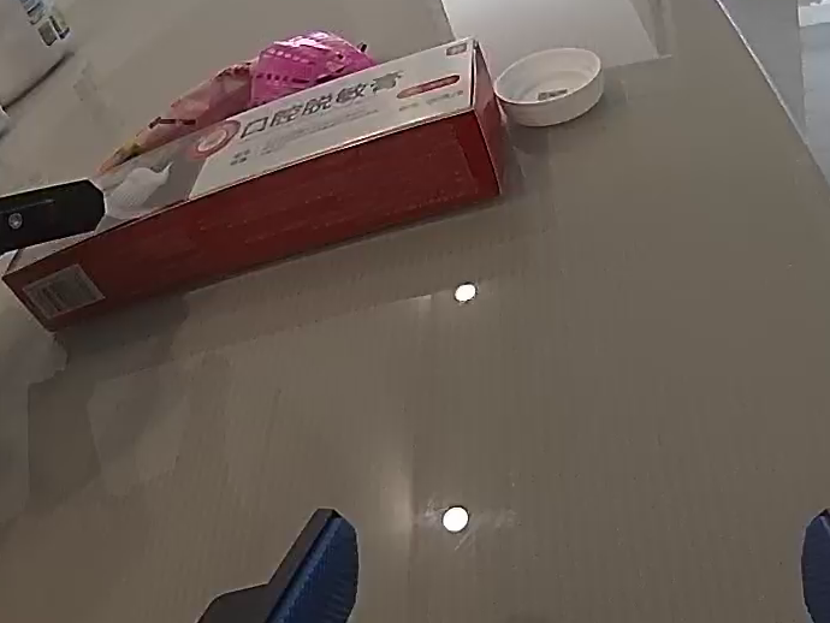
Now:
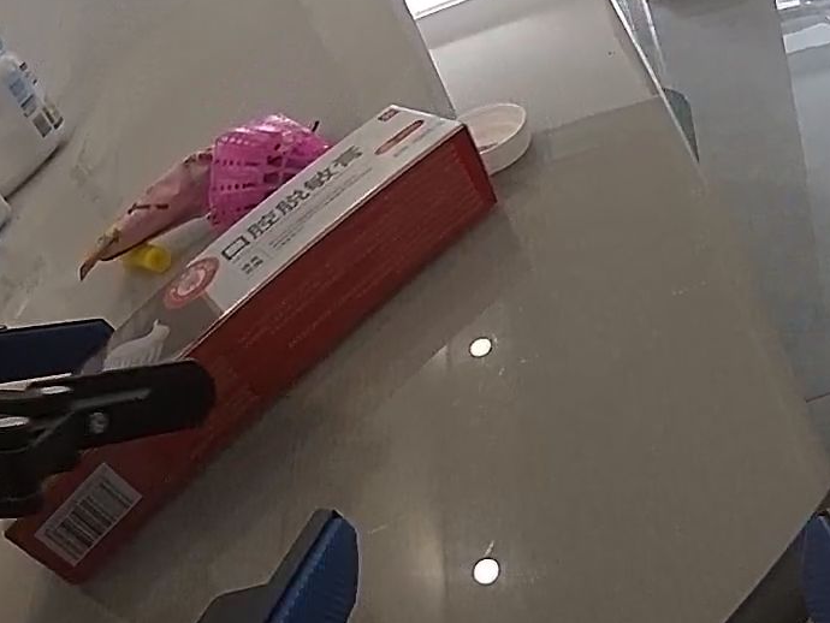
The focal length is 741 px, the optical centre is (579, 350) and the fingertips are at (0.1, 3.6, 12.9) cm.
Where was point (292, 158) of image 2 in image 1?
[338, 77]
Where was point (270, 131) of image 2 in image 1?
[320, 48]
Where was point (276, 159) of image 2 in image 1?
[325, 78]
